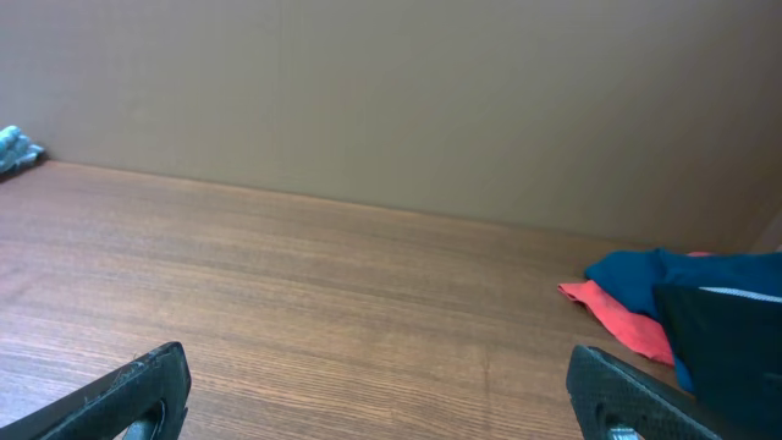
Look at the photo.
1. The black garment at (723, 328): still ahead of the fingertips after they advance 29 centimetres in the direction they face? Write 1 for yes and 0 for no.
0
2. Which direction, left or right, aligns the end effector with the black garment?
right
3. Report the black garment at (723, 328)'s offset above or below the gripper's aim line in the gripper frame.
16.9 centimetres down
